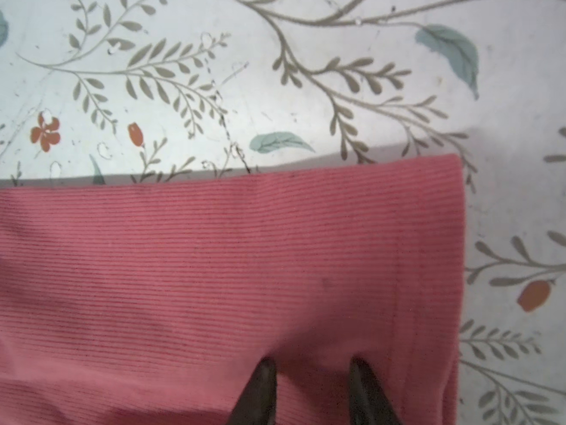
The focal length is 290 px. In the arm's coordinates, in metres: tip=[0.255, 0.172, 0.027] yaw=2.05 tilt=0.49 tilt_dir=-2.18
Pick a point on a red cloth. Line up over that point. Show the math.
Red cloth: pixel (99, 308)
Where the gripper would land: (314, 367)
Error right in the image ≈ -0.087 m
Error up in the image ≈ 0.014 m
Image right, in the arm's axes = (cos(yaw), sin(yaw)) = (cos(2.05), sin(2.05)) = (-0.461, 0.887)
Image up, in the arm's axes = (-sin(yaw), cos(yaw)) = (-0.887, -0.461)
Move = error right · image right + error up · image up = -0.087 · (-0.461, 0.887) + 0.014 · (-0.887, -0.461) = (0.028, -0.084) m
Goal = tip + move = (0.255, 0.172) + (0.028, -0.084) = (0.283, 0.088) m
Length of the move = √(0.028² + (-0.084)²) = 0.089 m
Lined up to begin with (within 0.02 m)? 0.089 ≥ 0.02, so no
